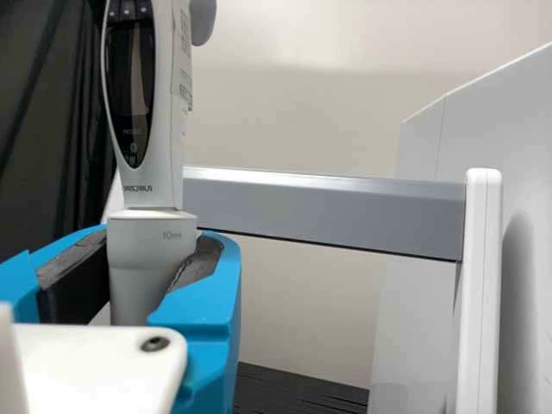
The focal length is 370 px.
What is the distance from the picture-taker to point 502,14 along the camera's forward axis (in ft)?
2.87

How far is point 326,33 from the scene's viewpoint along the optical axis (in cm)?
97.2

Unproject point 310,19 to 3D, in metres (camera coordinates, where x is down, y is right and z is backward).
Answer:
(-0.489, 0.091, -0.984)

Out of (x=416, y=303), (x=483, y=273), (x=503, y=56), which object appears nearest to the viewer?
(x=483, y=273)

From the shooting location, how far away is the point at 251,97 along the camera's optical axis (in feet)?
3.36

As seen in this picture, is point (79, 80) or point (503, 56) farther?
point (79, 80)

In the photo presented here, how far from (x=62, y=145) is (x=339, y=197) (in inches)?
39.58

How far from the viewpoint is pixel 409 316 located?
0.41 m

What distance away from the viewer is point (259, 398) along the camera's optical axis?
66.3 cm

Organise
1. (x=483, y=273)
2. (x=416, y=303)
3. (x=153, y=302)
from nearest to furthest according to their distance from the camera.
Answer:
(x=153, y=302)
(x=483, y=273)
(x=416, y=303)

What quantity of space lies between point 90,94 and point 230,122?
401 mm

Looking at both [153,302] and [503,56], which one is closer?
[153,302]

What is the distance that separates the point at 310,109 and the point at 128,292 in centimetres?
92.6

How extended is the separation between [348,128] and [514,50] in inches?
15.76

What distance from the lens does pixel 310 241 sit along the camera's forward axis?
262 mm

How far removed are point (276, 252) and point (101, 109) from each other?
0.65 m

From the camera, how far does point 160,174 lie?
0.11 meters

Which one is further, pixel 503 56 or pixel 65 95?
pixel 65 95

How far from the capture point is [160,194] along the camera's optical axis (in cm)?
11.5

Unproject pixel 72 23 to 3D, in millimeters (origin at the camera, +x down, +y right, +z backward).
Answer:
(-494, -546, -1022)

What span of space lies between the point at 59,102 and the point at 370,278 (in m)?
0.94

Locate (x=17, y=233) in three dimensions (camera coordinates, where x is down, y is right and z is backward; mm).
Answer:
(67, -668, -988)

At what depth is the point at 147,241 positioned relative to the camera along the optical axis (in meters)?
0.11
